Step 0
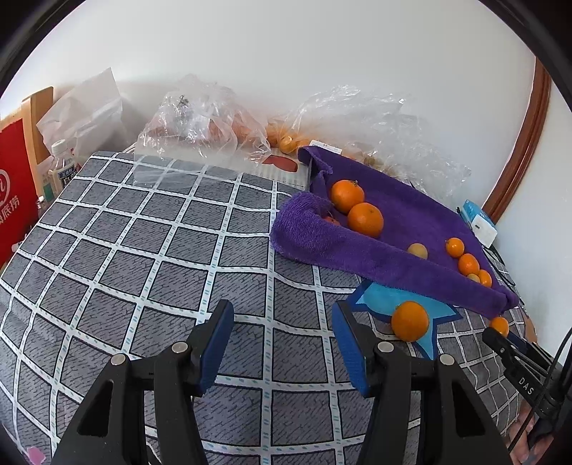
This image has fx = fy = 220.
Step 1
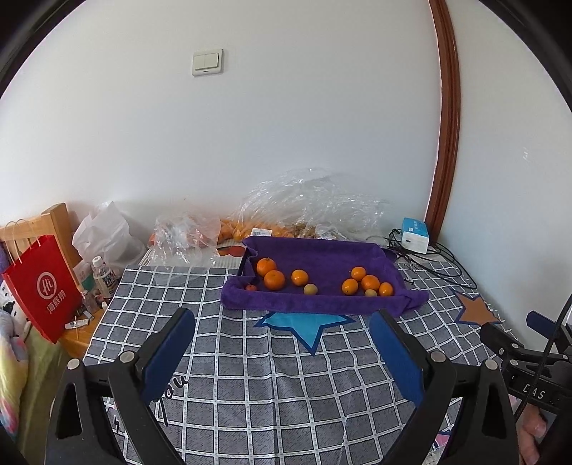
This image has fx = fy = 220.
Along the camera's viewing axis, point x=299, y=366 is 28.9 cm out.
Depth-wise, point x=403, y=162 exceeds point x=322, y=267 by 11.5 cm.
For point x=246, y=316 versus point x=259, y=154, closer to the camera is point x=246, y=316.
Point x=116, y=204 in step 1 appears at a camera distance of 60.0 cm.
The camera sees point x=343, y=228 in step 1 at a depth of 60.4 cm.
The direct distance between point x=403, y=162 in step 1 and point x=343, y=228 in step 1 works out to 33.3 cm.
